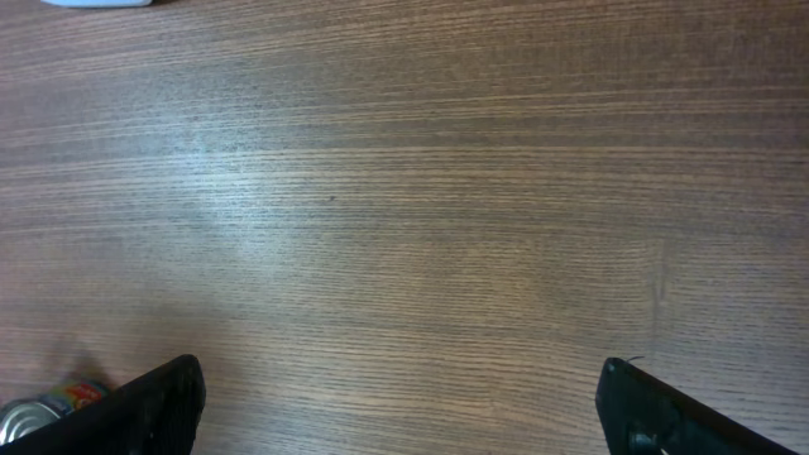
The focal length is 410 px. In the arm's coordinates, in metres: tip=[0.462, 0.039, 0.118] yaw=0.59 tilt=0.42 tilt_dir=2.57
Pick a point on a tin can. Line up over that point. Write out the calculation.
Tin can: pixel (29, 412)
Going straight down, the gripper lands at: (443, 281)
Offset right in the picture ≈ -0.248 m
Offset up in the picture ≈ -0.086 m
Picture right, in the arm's axes = (cos(yaw), sin(yaw)) = (cos(0.59), sin(0.59)) = (0.831, 0.556)
Picture up, in the arm's axes = (-sin(yaw), cos(yaw)) = (-0.556, 0.831)
Move = offset right × picture right + offset up × picture up = -0.248 × (0.831, 0.556) + (-0.086) × (-0.556, 0.831) = (-0.158, -0.209) m
Target = tip + move = (0.462, 0.039) + (-0.158, -0.209) = (0.304, -0.170) m
Distance to move = √((-0.158)² + (-0.209)²) = 0.262 m
Lined up before the move (within 0.02 m)? 0.262 ≥ 0.02, so no
